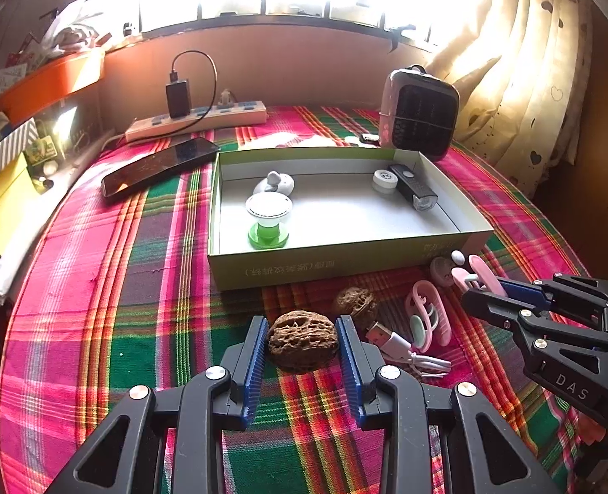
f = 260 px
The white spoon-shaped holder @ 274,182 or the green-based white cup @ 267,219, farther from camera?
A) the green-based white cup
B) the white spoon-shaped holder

B) the white spoon-shaped holder

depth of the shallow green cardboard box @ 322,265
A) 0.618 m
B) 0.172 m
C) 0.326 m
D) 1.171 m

B) 0.172 m

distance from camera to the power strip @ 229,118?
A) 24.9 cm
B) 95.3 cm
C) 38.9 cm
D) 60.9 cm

C) 38.9 cm

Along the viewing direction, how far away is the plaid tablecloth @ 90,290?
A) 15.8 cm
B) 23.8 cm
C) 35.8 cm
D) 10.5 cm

A) 15.8 cm

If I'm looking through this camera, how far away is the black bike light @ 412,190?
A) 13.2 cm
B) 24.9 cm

B) 24.9 cm

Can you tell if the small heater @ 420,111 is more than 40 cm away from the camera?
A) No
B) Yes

A) No

